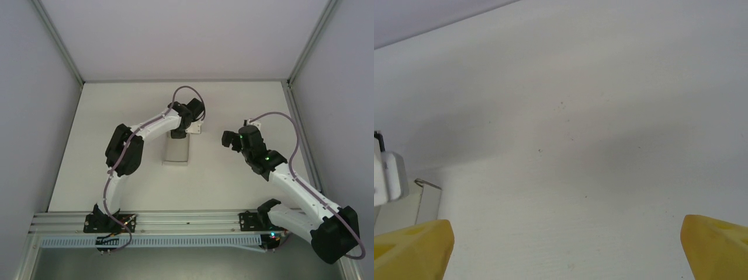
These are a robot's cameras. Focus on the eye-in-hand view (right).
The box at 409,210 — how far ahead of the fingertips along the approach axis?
~15.6 centimetres.
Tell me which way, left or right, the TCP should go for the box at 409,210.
Left.
